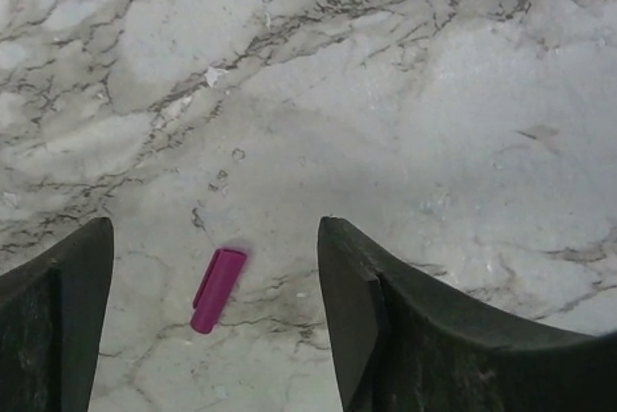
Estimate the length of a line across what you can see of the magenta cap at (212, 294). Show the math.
Real size ≈ 4.2 cm
Endpoints: (195, 330), (234, 249)
Size in the image = √((234 - 195)² + (330 - 249)²) = 90 px
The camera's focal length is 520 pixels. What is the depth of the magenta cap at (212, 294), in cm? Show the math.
Depth = focal length · real size / size in the image = 520 · 4.2 / 90 = 24.3 cm
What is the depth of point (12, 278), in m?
0.099
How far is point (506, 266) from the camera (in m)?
0.214
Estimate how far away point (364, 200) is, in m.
0.224
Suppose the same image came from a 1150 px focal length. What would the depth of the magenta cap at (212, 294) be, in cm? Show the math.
Depth = focal length · real size / size in the image = 1150 · 4.2 / 90 = 53.7 cm
